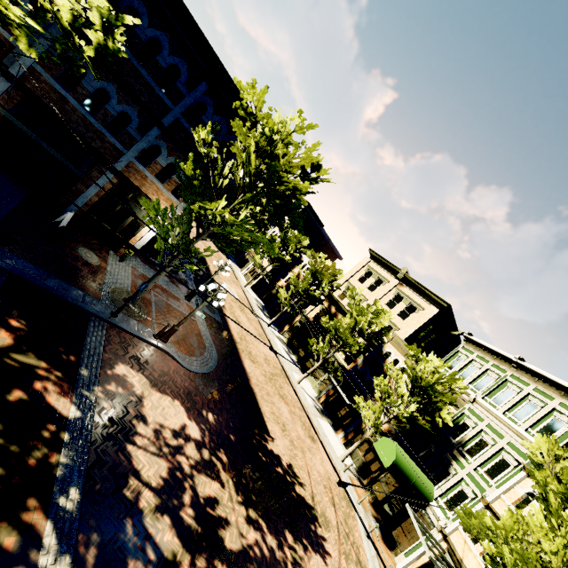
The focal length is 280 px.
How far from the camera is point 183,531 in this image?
7.32 metres

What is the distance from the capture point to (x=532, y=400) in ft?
58.6

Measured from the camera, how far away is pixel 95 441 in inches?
279

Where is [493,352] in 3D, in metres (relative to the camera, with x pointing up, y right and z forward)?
(-5.28, 16.12, 21.81)

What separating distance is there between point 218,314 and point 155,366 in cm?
1042

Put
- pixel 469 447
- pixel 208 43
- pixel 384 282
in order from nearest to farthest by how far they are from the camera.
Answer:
pixel 208 43
pixel 469 447
pixel 384 282

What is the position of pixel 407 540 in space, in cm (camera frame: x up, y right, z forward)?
(-1497, 721, 1655)

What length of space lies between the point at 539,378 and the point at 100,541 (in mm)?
23854

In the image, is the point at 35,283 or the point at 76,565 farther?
the point at 35,283

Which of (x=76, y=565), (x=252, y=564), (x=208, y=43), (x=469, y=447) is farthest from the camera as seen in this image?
(x=469, y=447)

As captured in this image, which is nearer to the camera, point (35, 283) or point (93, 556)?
point (93, 556)

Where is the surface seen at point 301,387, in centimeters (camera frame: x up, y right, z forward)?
(-931, 156, 2558)

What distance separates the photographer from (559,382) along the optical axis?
16984 mm

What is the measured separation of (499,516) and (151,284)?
2025 cm

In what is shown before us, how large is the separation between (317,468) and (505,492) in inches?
392

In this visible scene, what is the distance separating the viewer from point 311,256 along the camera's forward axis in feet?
101

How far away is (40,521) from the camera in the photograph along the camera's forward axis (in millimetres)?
5223

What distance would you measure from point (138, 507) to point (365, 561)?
13030mm

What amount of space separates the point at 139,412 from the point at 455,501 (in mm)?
18597

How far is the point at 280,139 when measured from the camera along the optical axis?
900 centimetres

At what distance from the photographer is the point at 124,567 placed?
5.77 meters

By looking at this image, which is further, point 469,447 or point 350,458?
point 350,458

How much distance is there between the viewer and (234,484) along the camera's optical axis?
398 inches
